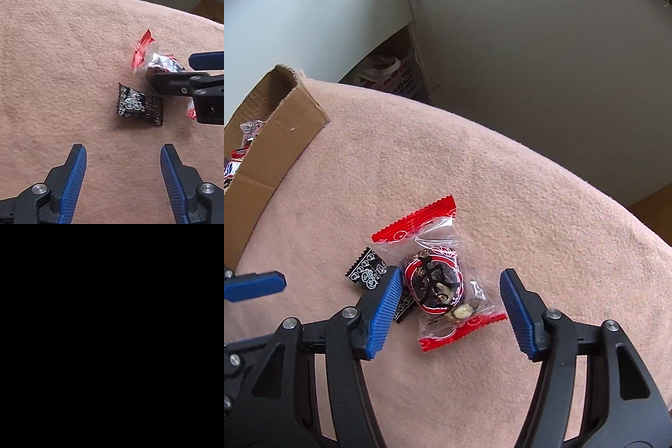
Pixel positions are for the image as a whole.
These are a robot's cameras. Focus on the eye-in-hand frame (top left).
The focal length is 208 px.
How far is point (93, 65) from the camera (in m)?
0.186
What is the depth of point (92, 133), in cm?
16.4
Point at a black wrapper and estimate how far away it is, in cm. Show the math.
Position in the image: (139, 104)
Edge pixels: (137, 118), (143, 93)
Apparent size = √((143 - 137)² + (118 - 93)²) = 26 px
True size ≈ 2.3 cm
Distance = focal length × true size / apparent size = 208 × 2.3 / 26 = 18.4 cm
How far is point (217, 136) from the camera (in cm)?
21.2
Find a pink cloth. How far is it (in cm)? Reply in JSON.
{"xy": [33, 81], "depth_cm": 15.9}
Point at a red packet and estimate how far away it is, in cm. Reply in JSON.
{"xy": [154, 60], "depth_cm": 18.4}
